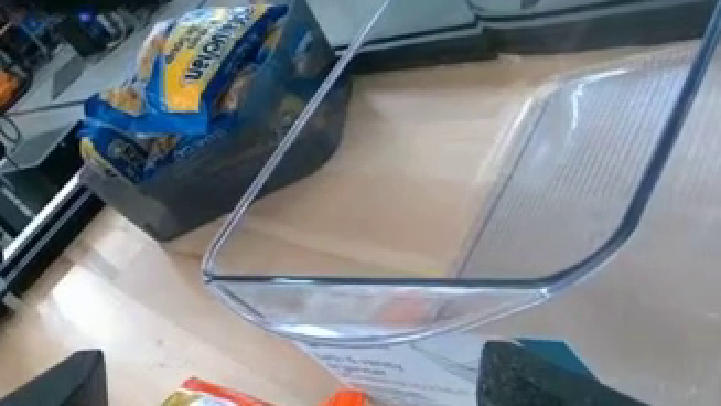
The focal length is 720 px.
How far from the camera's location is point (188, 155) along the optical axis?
0.49 metres

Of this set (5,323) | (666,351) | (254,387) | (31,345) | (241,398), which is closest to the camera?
(666,351)

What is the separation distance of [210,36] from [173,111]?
0.211ft

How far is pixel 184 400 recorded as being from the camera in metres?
0.33

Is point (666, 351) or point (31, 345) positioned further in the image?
point (31, 345)

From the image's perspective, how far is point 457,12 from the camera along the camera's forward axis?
442 mm

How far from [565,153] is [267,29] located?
0.25 meters

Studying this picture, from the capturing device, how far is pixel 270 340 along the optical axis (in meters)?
0.38

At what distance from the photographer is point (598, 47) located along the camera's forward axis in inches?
16.11

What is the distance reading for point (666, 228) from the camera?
0.959ft

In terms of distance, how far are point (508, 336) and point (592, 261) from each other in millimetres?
42

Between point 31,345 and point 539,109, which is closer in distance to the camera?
point 539,109

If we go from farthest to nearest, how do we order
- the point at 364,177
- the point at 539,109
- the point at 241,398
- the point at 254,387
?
the point at 364,177 → the point at 539,109 → the point at 254,387 → the point at 241,398

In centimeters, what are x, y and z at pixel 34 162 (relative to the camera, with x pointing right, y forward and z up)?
(-132.6, 272.8, 17.3)

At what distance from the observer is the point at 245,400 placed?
312 millimetres

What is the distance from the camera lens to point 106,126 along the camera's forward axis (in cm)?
50.3

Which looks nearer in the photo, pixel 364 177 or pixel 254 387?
pixel 254 387

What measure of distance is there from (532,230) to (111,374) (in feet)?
0.94

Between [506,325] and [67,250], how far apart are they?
1.996 feet

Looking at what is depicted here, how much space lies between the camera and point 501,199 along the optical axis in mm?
362

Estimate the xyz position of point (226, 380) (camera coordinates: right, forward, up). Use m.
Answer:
(-0.073, 0.374, -0.096)

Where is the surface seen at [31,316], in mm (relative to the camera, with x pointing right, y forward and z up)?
(-310, 624, -106)

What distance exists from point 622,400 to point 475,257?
0.26m
